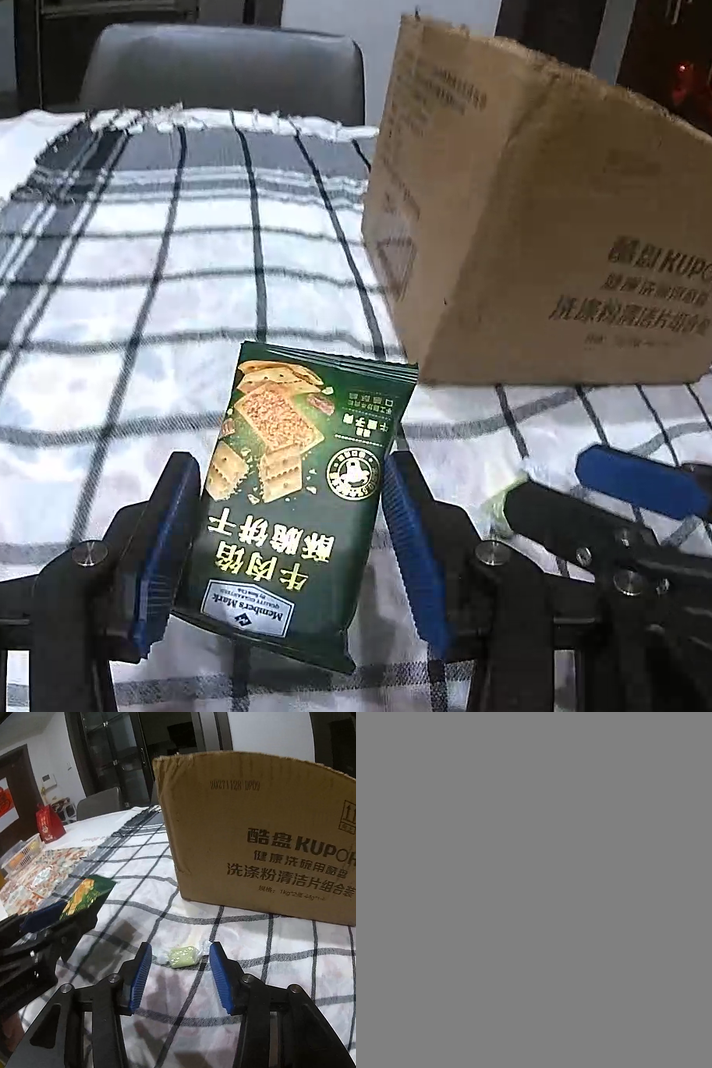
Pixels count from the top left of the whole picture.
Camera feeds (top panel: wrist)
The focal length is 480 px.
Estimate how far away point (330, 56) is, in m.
0.550
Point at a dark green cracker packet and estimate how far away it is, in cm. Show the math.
Pixel: (296, 499)
Edges: (204, 482), (375, 519)
Size in the image = sqrt((375 - 204)^2 + (519 - 482)^2) = 175 px
Physical size: about 4.4 cm
Distance = focal length * physical size / size in the image = 480 * 4.4 / 175 = 12.1 cm
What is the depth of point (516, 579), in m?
0.068
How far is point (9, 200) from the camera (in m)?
0.323
